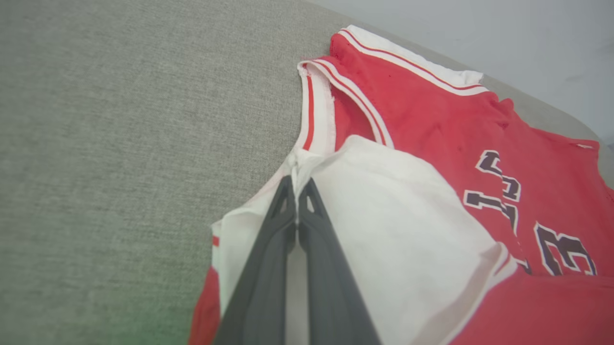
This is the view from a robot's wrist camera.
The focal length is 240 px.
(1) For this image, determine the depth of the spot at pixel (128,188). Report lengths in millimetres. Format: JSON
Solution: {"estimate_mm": 105}
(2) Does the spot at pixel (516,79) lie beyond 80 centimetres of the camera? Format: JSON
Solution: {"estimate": false}
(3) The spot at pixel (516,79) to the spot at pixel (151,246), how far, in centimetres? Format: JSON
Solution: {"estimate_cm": 78.1}
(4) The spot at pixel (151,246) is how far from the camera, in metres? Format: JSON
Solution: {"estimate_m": 0.097}
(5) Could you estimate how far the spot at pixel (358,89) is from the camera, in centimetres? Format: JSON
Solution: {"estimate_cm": 17.7}
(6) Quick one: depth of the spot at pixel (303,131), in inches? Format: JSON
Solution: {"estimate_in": 6.0}
